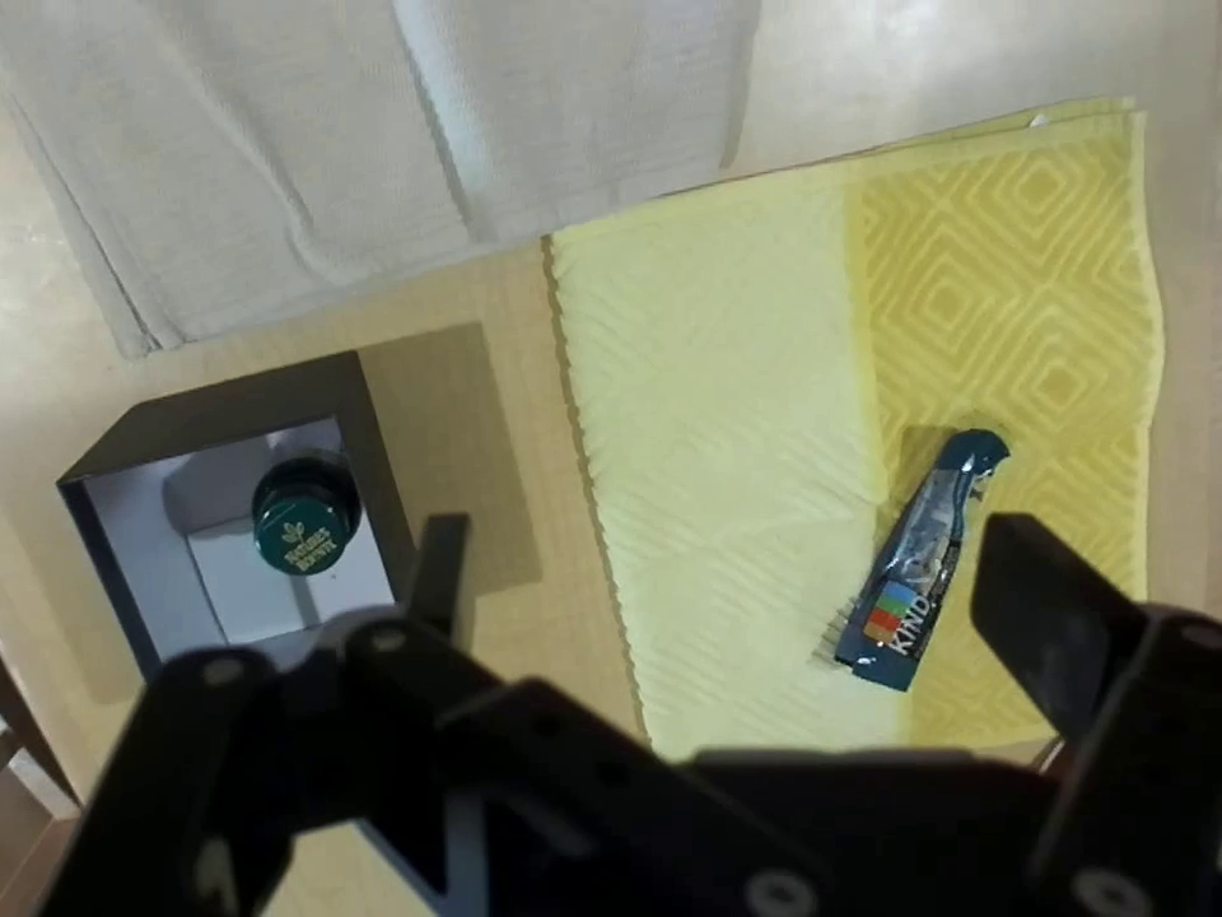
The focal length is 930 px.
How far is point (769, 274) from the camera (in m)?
0.50
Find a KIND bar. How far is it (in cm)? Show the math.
Position in the image: (914, 575)
Opposite edges: (865, 679), (971, 430)
Size in pixels = √((971 - 865)² + (679 - 430)²) = 271 px
Real size ≈ 15.9 cm
Depth = focal length × real size / size in pixels = 930 × 15.9 / 271 = 54.6 cm
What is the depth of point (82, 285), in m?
0.46
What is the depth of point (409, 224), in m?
0.47
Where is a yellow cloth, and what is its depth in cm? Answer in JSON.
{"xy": [727, 446], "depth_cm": 53.0}
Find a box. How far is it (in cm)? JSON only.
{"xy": [243, 400], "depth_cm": 44.9}
